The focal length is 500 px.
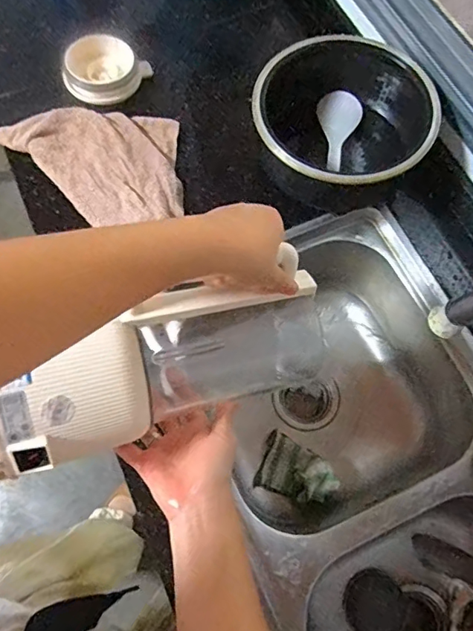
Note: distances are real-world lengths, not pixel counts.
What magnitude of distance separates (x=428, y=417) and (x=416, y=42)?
53.8 cm

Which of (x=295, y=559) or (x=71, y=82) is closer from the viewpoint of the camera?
(x=295, y=559)

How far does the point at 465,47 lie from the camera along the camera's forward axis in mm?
653

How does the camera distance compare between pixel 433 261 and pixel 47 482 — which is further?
pixel 47 482

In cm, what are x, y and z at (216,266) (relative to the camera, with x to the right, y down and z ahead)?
(-1.4, -3.3, 33.8)

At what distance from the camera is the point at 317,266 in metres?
0.861

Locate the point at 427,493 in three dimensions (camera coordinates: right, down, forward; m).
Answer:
(0.232, 0.216, 0.604)

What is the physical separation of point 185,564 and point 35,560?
1.014 ft

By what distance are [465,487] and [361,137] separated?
0.509 meters

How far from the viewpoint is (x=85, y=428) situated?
40.3 cm

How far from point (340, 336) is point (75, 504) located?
87.1 cm

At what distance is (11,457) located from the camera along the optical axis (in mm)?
383

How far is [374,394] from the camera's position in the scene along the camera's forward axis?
804 mm

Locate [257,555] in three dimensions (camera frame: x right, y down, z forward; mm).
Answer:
(25, 281, 581)

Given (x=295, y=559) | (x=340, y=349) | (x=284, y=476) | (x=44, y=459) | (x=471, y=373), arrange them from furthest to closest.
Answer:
(x=340, y=349) → (x=284, y=476) → (x=471, y=373) → (x=295, y=559) → (x=44, y=459)

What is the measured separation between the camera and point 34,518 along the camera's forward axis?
129.2 centimetres

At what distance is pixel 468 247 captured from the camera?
0.699 meters

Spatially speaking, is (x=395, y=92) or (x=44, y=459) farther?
(x=395, y=92)

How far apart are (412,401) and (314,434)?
0.163 m

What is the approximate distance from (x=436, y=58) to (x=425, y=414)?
1.668 ft

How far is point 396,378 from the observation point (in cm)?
79.6

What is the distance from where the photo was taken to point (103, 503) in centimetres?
127.9

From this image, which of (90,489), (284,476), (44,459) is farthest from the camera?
(90,489)
